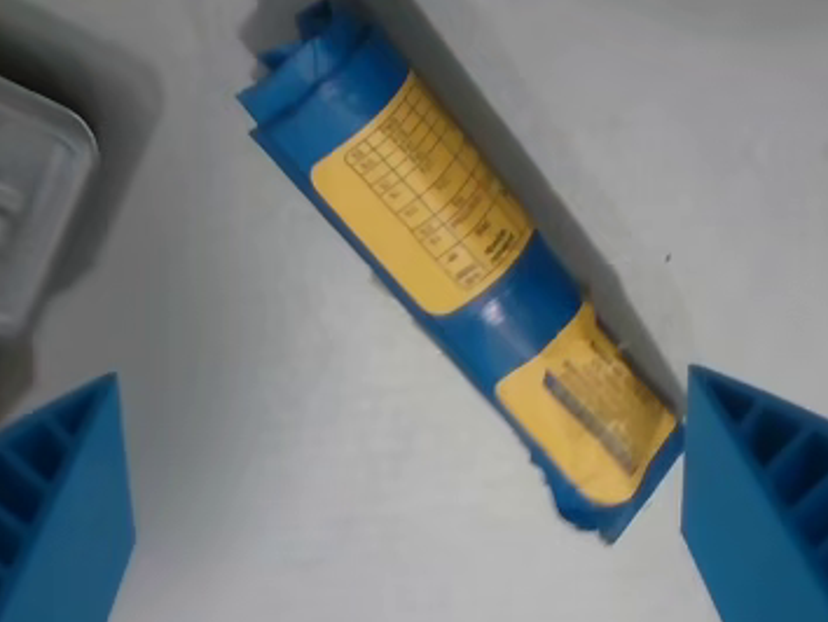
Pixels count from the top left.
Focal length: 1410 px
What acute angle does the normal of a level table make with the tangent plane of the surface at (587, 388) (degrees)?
about 78 degrees

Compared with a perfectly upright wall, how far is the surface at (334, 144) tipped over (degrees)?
about 71 degrees

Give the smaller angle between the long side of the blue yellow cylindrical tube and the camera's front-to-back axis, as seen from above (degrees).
about 34 degrees

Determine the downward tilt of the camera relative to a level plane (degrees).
about 68 degrees

